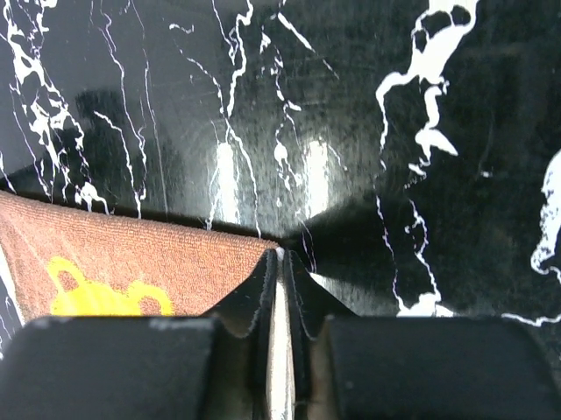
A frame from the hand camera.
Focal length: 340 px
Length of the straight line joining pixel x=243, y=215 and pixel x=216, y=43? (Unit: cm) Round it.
about 7 cm
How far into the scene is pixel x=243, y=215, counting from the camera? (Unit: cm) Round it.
about 16 cm
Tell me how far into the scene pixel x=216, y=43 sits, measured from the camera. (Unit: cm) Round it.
about 14 cm
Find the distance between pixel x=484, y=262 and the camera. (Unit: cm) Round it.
about 12 cm
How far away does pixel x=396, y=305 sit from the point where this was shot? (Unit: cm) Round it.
about 14 cm
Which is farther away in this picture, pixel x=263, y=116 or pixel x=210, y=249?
pixel x=210, y=249
